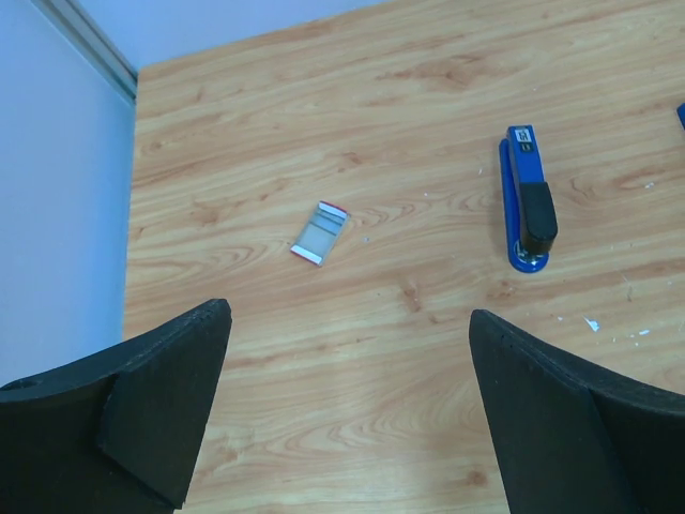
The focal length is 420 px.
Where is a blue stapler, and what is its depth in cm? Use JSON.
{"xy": [529, 206], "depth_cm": 37.3}
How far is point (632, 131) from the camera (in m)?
0.44
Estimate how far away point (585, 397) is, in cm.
7.5
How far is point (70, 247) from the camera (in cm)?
45.6
